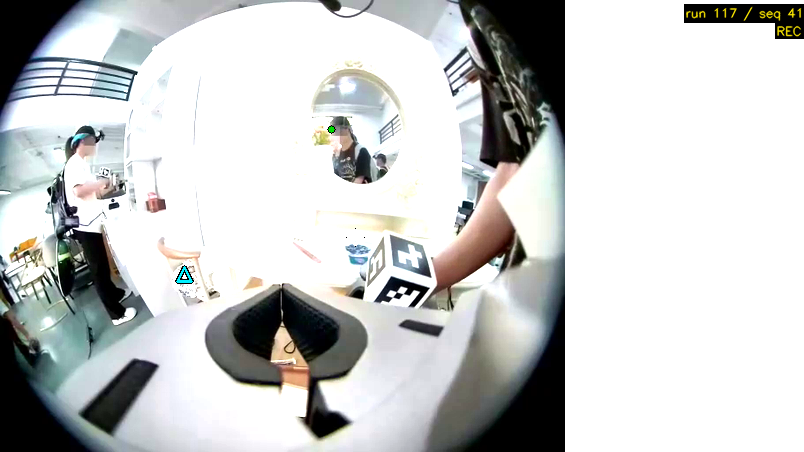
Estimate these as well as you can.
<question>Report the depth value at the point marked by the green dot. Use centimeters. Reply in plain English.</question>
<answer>From the lens, the point marked by the green dot is about 42.2 centimetres away.</answer>
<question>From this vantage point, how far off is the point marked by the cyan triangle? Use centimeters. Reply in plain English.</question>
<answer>The scene depth at the point marked by the cyan triangle is 67.1 centimetres.</answer>
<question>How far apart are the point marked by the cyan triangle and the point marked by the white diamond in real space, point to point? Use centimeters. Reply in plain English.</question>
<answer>As the crow flies, the point marked by the cyan triangle to the point marked by the white diamond is 92.1 centimetres.</answer>
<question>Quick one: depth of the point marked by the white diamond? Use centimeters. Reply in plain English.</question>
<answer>The z-distance from the camera to the point marked by the white diamond is 43.1 centimetres.</answer>
